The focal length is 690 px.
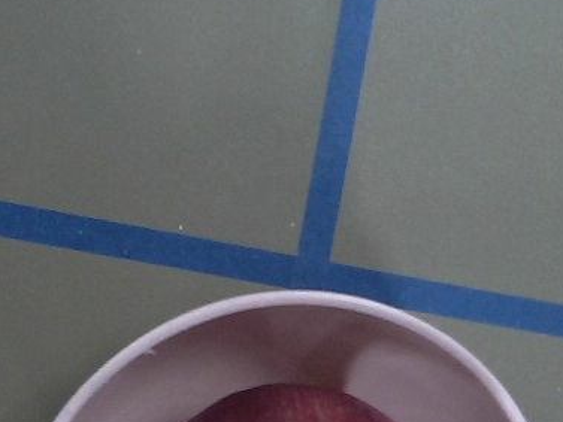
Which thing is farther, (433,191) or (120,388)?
(433,191)

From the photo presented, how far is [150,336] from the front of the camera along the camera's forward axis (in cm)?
14.7

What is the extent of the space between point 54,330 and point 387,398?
94mm

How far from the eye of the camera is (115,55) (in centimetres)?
19.3

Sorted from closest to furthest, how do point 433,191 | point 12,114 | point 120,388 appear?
point 120,388 < point 12,114 < point 433,191

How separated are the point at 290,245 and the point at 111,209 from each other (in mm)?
53

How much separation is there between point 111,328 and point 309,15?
0.352 feet

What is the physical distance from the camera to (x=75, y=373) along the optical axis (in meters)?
0.20

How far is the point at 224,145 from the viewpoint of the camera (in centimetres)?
19.9

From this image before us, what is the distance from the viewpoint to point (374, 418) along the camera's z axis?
0.517ft

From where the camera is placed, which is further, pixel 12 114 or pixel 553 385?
pixel 553 385

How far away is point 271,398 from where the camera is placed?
15.6 cm

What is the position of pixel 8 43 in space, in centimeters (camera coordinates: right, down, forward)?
(-7.6, -4.7, 18.8)

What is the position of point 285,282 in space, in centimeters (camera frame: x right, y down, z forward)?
(0.1, 2.1, 20.5)

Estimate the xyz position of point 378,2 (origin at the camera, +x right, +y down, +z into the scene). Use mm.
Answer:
(28, -61, 203)

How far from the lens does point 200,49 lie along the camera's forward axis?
0.644 ft

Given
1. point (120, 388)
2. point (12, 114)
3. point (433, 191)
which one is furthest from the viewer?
point (433, 191)

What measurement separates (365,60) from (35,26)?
95 millimetres

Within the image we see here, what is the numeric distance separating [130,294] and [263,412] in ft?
0.21

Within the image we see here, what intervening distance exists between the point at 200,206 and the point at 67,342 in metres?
0.05

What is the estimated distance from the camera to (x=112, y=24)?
0.630 feet

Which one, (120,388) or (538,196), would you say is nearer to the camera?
(120,388)

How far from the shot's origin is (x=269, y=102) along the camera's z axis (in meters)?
0.20
